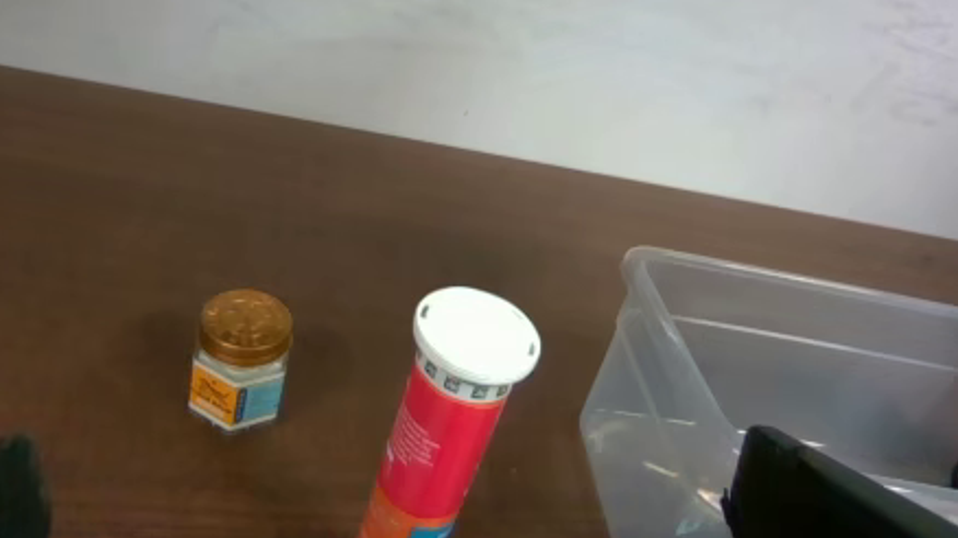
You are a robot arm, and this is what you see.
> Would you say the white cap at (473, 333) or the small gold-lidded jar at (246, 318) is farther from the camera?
The small gold-lidded jar.
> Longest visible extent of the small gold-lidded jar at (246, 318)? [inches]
About 2.4 inches.
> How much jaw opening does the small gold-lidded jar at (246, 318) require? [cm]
About 3.9 centimetres.
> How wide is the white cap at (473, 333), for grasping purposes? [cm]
About 3.2 centimetres.
